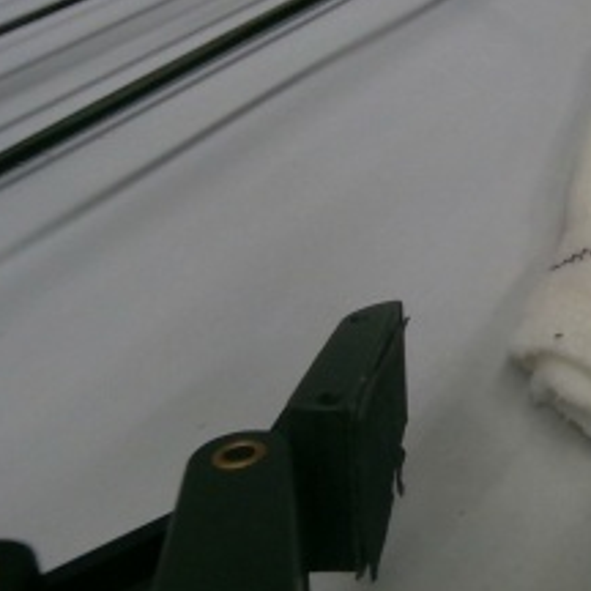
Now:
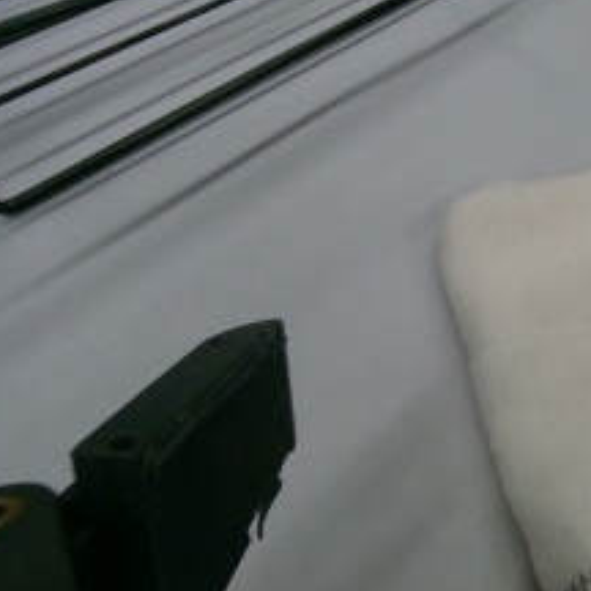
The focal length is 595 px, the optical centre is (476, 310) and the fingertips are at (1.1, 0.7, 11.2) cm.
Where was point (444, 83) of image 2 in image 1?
[419, 53]
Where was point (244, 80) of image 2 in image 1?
[199, 55]
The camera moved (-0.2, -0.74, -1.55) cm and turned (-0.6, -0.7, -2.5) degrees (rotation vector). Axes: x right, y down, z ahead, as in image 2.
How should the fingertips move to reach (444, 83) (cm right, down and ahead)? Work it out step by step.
Match in image 1: (419, 53)
Lens distortion: small
Without the rotation = (419, 53) rotated by (0.6, 0.7, 2.5) degrees = (438, 44)
Shift in y = 44 - 83 = -39 px
Pixels from centre = 44 - 310 = -266 px
Depth = (focal length * move down - pixels from centre * move ahead) / shift = (595 * (-0.74) - (-266) * (-1.55)) / (-39) = (-440.3 - 412.3) / (-39) = -852.6 / (-39) = 21.9 cm
Right of the camera = (x - centre x) * depth / focal length = (444 - 476) * 21.9 / 595 = -1.2 cm
Down from the camera = (y - centre y) * depth / focal length = (83 - 310) * 21.9 / 595 = -8.4 cm
Offset = (right, down, depth) - fingertips = (-1.2, -8.4, 21.9) - (1.1, 0.7, 11.2) = (-2.3, -9.1, 10.7) cm
Is that point where the fingertips would close? no
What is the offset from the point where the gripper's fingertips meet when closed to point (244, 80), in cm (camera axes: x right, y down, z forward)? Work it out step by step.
Match in image 1: (199, 55)
Lens distortion: small
Without the rotation = (199, 55) rotated by (0.6, 0.7, 2.5) degrees = (218, 37)
Shift in y = 37 - 80 = -43 px
Pixels from centre = 37 - 310 = -273 px
Depth = (focal length * move down - pixels from centre * move ahead) / shift = (595 * (-0.74) - (-273) * (-1.55)) / (-43) = (-440.3 - 423.15) / (-43) = -863.45 / (-43) = 20.1 cm
Right of the camera = (x - centre x) * depth / focal length = (244 - 476) * 20.1 / 595 = -7.8 cm
Down from the camera = (y - centre y) * depth / focal length = (80 - 310) * 20.1 / 595 = -7.8 cm
Offset = (right, down, depth) - fingertips = (-7.8, -7.8, 20.1) - (1.1, 0.7, 11.2) = (-8.9, -8.5, 8.9) cm
Is that point where the fingertips would close? no
